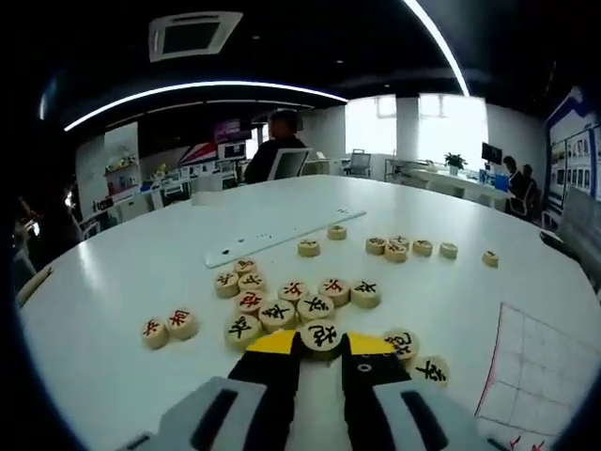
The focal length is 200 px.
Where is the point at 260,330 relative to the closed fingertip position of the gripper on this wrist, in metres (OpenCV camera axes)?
(-0.034, 0.010, 0.000)

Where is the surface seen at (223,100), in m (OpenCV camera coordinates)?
(-2.348, -3.677, 3.722)

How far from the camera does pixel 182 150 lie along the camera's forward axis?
3.974 metres

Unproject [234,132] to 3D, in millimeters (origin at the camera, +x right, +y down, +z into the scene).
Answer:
(-1191, -1652, 2450)

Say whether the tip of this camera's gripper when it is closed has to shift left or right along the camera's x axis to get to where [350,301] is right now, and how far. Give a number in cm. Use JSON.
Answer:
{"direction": "right", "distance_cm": 3.3}

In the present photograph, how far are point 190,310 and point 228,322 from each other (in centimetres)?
4.1

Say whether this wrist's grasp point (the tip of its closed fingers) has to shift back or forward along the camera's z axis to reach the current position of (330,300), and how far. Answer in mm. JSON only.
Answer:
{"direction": "forward", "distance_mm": 21}

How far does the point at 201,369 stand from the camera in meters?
0.095

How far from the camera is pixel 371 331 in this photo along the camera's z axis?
128 mm

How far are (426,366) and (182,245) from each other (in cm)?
33.9

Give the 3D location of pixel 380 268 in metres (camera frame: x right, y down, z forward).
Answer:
(0.071, 0.027, 0.202)

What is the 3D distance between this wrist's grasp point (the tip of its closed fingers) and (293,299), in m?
0.029

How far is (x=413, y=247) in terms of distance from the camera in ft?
0.751

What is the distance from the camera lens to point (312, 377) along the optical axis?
0.098m

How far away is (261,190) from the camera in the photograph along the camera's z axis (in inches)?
25.62

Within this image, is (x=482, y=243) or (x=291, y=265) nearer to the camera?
(x=291, y=265)

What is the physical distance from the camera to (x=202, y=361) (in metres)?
0.102

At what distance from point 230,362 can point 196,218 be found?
1.281ft

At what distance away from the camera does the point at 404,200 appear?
0.474 meters

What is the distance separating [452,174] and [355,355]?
3136 mm

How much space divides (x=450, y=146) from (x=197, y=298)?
479.1 centimetres

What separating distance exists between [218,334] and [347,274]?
0.131 m

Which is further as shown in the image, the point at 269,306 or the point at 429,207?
the point at 429,207

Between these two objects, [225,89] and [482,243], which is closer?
[482,243]

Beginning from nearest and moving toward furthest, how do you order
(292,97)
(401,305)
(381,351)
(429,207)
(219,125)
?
1. (381,351)
2. (401,305)
3. (429,207)
4. (219,125)
5. (292,97)

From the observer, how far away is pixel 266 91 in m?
3.889

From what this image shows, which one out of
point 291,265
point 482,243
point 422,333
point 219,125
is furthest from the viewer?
point 219,125
